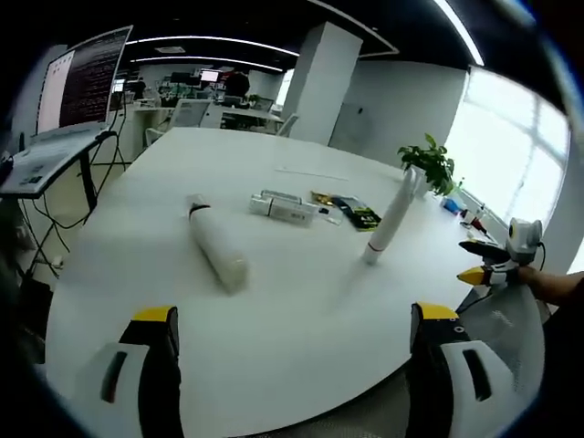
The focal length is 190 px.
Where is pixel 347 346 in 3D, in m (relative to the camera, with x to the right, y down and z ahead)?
(0.062, 0.153, 0.188)

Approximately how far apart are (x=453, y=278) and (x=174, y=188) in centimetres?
70.9

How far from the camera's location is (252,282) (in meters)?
0.235

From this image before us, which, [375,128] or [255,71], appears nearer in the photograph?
[375,128]

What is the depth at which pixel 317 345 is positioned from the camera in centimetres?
18.3

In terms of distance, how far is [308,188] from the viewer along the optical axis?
1.757ft

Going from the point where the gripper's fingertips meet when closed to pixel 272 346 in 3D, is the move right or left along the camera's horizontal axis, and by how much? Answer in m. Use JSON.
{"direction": "left", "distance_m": 0.022}

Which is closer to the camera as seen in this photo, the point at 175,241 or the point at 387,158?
the point at 175,241

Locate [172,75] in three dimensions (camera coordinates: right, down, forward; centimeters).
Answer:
(-348.9, -407.0, 347.0)

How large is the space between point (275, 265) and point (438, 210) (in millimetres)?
1040

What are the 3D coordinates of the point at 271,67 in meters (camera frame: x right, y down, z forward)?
(-0.773, -4.838, 4.731)

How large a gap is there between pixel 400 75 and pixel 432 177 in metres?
2.931

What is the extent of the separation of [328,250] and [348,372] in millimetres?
210

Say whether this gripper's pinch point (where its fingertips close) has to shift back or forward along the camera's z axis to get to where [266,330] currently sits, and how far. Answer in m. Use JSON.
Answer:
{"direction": "forward", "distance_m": 0.061}

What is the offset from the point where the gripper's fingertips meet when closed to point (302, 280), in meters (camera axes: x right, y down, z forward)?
(0.012, 0.037, 0.137)

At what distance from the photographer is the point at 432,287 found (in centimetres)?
31.0

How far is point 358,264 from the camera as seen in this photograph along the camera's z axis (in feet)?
1.057

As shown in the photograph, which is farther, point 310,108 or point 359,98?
point 359,98

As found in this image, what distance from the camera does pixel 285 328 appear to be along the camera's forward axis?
194 millimetres

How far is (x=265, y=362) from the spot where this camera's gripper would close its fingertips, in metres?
0.103

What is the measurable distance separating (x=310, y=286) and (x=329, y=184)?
0.416m

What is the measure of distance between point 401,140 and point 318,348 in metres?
3.169

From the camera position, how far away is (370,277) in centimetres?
29.9

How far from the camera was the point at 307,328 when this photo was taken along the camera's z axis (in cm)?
20.0

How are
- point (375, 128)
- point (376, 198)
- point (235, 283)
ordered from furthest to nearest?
point (375, 128) > point (376, 198) > point (235, 283)

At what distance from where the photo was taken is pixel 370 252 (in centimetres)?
31.7

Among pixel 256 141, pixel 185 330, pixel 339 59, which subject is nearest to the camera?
pixel 185 330
